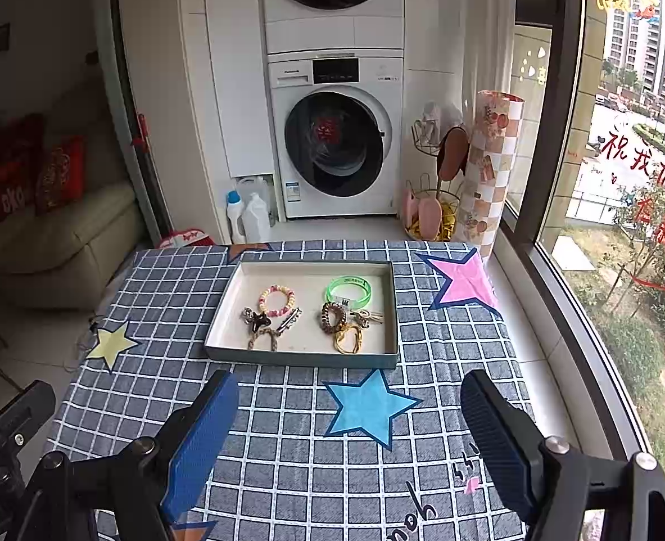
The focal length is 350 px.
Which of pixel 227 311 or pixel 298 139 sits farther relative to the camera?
pixel 298 139

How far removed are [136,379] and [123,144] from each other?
1198 millimetres

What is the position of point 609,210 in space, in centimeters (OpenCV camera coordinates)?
(86.5, -20.3, 82.0)

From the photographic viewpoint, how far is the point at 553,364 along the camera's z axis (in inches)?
41.46

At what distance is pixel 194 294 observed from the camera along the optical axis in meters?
0.635

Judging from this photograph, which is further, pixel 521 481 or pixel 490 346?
pixel 490 346

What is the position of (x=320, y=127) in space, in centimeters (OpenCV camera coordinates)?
(-5.6, -63.2, 143.8)

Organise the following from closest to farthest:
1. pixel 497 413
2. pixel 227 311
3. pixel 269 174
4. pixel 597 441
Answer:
1. pixel 497 413
2. pixel 227 311
3. pixel 597 441
4. pixel 269 174

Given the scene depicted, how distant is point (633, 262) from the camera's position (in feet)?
2.409

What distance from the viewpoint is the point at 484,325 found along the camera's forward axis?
1.761ft

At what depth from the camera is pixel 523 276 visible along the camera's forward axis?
131.3cm

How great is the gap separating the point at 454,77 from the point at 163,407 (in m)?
1.656

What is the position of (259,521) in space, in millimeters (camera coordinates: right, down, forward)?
(-90, 293, 322)

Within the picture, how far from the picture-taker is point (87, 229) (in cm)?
109.3

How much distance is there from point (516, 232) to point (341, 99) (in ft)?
3.099

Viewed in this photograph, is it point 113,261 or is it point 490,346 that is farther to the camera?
point 113,261

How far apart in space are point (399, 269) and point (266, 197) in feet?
4.076

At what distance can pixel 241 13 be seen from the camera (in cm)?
115.7

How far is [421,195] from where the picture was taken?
1.624 m

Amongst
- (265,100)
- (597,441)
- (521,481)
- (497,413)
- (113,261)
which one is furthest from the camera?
(265,100)

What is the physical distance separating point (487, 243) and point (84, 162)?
1.971 meters

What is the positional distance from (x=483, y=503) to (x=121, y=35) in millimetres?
1691

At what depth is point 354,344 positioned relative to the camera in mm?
522
